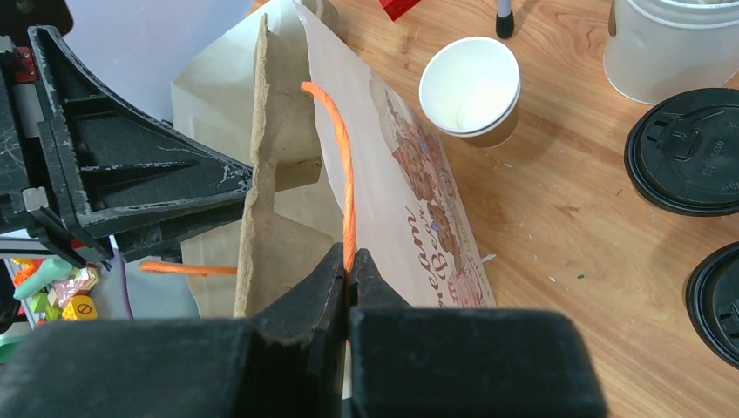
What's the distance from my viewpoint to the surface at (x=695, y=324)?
24.8 centimeters

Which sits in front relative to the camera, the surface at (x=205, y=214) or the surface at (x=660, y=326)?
The surface at (x=205, y=214)

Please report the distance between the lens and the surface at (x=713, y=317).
23.5 centimeters

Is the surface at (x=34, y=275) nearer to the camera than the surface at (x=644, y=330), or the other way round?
The surface at (x=644, y=330)

